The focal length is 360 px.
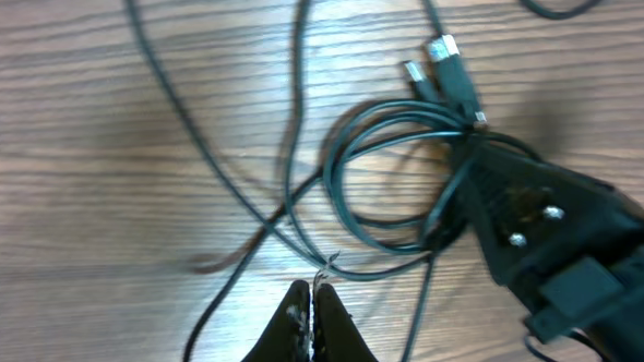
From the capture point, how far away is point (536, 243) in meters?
0.169

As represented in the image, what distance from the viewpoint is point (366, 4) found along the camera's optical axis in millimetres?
202

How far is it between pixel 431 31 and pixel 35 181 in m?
0.244

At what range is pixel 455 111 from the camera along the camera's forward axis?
0.733 ft

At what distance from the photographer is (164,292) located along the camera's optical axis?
0.225m

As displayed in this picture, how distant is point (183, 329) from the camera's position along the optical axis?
0.771 ft

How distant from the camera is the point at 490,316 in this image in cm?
29.0

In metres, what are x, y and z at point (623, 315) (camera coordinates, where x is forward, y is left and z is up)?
(0.158, -0.133, -0.059)

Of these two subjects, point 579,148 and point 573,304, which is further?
point 579,148

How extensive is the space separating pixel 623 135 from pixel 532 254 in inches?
6.89

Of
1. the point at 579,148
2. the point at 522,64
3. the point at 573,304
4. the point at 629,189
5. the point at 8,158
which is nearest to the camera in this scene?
the point at 573,304

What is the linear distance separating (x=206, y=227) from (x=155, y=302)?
0.061 metres

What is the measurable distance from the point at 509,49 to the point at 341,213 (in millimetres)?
152

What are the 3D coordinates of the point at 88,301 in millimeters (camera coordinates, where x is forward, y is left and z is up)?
(216, 144, -75)

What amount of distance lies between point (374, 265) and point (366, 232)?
0.028m

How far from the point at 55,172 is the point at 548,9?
0.314 meters

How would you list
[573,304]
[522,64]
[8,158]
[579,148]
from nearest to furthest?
[573,304] → [8,158] → [522,64] → [579,148]

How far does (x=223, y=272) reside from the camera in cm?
22.9

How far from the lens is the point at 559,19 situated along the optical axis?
0.754 feet

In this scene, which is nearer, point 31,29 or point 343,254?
point 31,29

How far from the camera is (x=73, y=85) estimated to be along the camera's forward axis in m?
0.182

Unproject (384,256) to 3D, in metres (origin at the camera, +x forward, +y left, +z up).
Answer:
(0.252, -0.044, -0.053)

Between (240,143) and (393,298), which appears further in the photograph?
(393,298)
